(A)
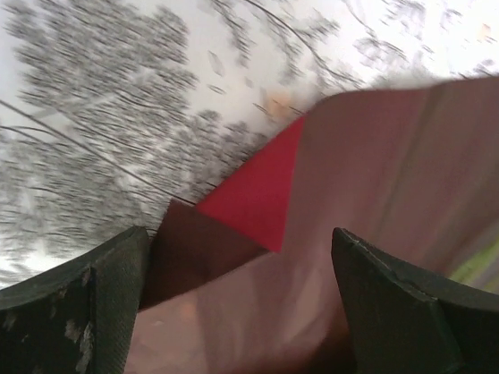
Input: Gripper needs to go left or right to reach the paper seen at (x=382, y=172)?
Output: right
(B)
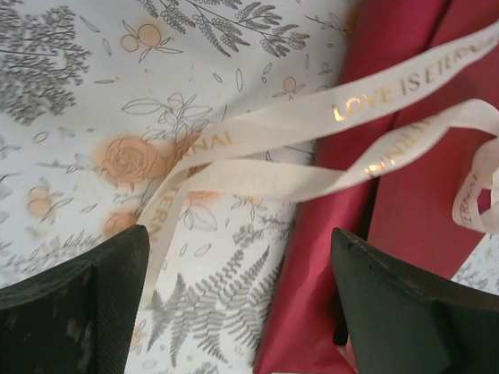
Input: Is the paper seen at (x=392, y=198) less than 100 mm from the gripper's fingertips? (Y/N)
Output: N
